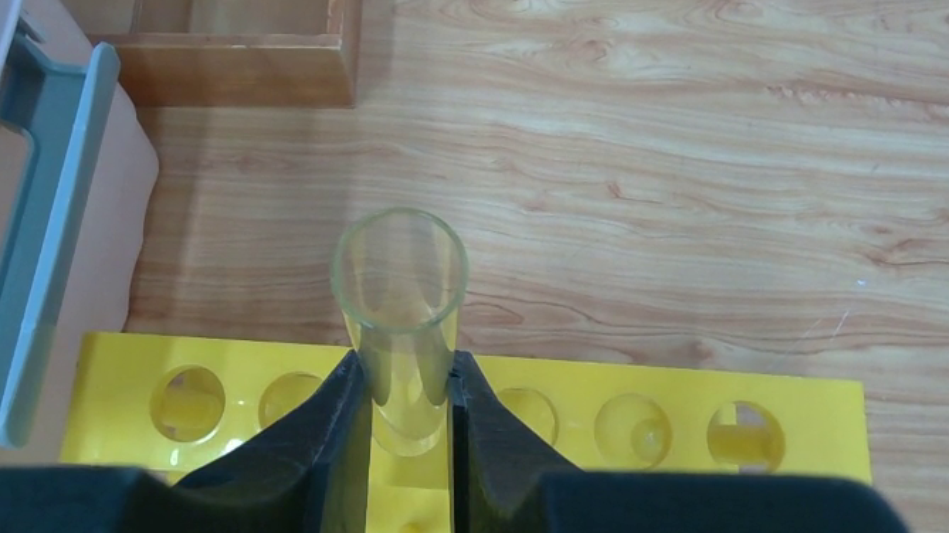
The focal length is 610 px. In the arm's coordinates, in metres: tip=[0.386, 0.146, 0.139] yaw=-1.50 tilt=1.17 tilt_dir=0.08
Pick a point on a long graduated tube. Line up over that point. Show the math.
Long graduated tube: at (399, 271)
Where the gripper would land: (412, 368)
Offset right in the image ~ -0.001 m
Offset up in the image ~ 0.014 m
Image right, in the arm's axes = (cos(yaw), sin(yaw)) = (cos(-1.50), sin(-1.50)) = (0.071, -0.997)
Image up, in the arm's axes = (-sin(yaw), cos(yaw)) = (0.997, 0.071)
Move = offset right * image right + offset up * image up = -0.001 * (0.071, -0.997) + 0.014 * (0.997, 0.071) = (0.014, 0.002) m
New position = tip + move = (0.386, 0.146) + (0.014, 0.002) = (0.400, 0.148) m
Distance to move = sqrt(0.014**2 + 0.002**2) = 0.014 m
Lined up before the move (within 0.02 m)? 0.014 < 0.02, so yes
